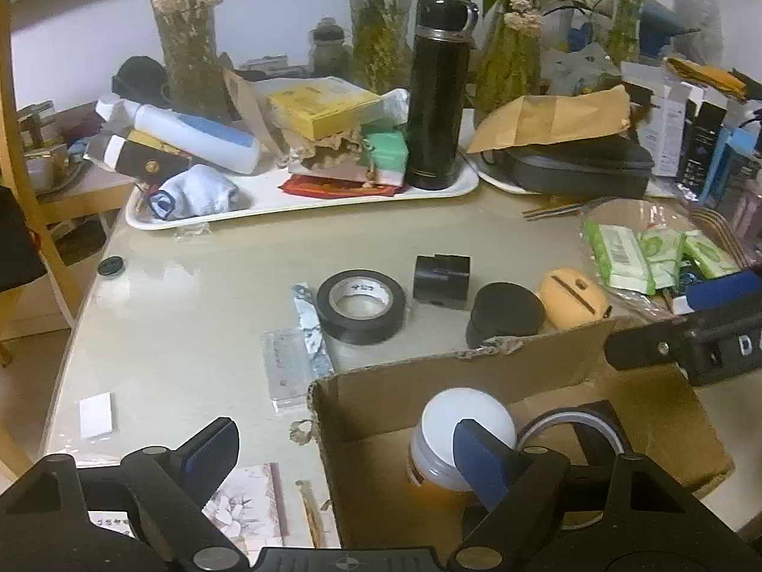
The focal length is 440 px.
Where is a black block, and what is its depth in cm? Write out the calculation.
Position in the image: (443, 280)
Endpoints: (413, 278), (469, 283)
Apparent size = √((469 - 413)² + (283 - 278)²) = 56 px
Real size ≈ 4.6 cm
Depth = focal length · real size / apparent size = 440 · 4.6 / 56 = 36.1 cm
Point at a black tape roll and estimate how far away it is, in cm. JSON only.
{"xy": [361, 307], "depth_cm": 37.2}
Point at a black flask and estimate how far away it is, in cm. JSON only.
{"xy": [437, 95], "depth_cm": 43.5}
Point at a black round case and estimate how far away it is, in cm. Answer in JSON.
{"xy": [506, 313], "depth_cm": 31.3}
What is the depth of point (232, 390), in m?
0.316
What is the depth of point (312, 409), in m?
0.216
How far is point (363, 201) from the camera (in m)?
0.465
